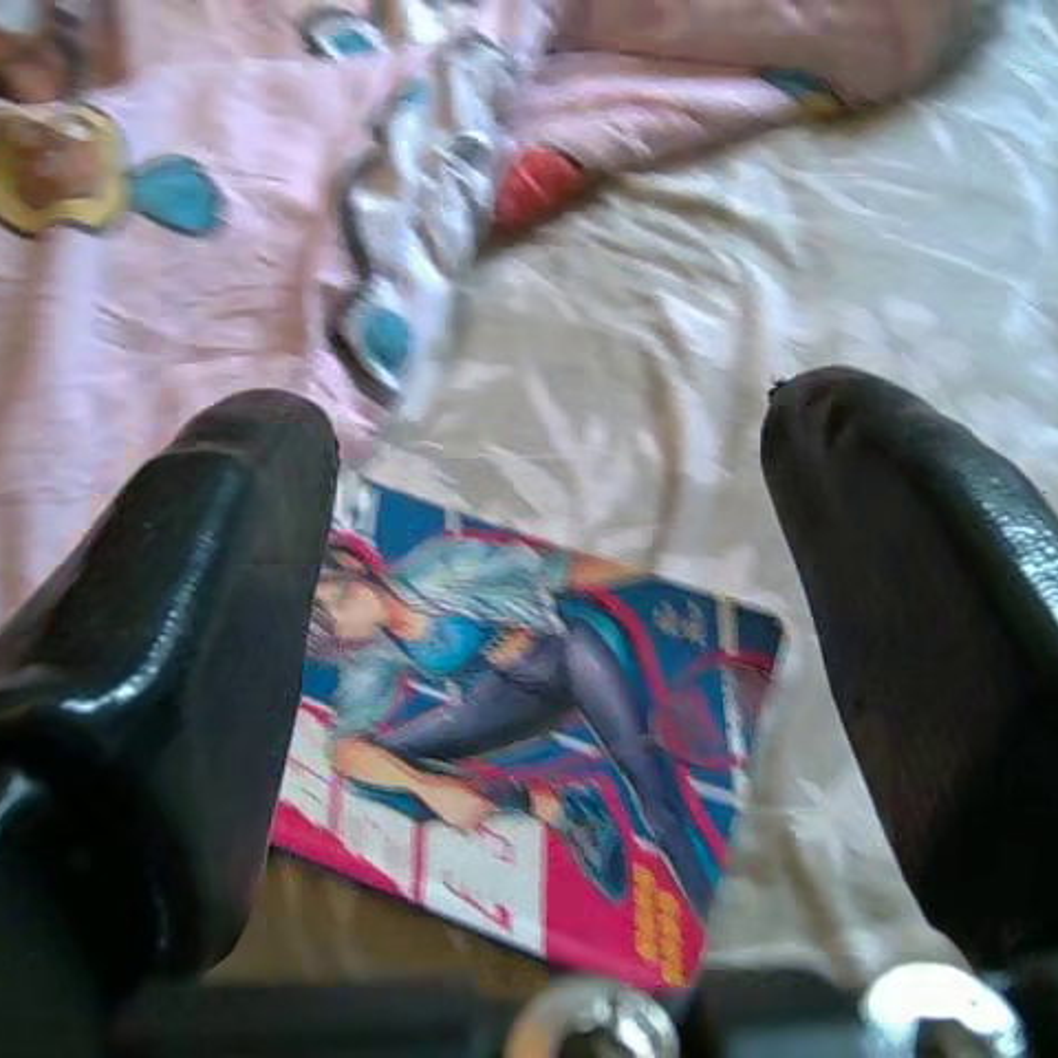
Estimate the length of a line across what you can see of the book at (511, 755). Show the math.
Physical size ~ 14.9 cm
Opposite edges: (458, 922), (575, 555)
Size in the image = sqrt((575 - 458)**2 + (922 - 555)**2) = 385 px
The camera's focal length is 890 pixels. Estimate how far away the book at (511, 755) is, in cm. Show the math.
Distance from the camera = focal length * physical size / size in the image = 890 * 14.9 / 385 = 34.4 cm
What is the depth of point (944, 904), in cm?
7.1
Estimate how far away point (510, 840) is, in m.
0.318
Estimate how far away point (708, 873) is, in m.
0.315
